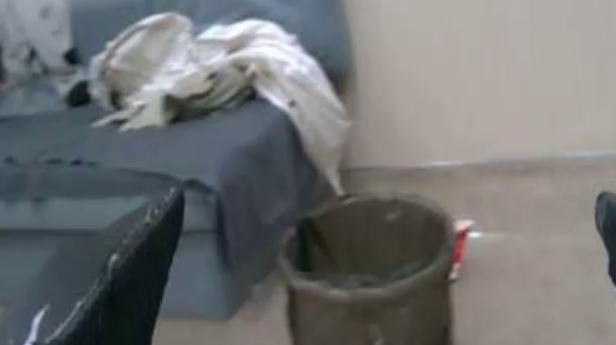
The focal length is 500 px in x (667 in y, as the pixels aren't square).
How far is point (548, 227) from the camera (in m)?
1.19
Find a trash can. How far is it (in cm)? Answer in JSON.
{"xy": [365, 264], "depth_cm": 79.9}
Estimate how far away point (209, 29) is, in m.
1.51
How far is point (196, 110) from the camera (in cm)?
126.8
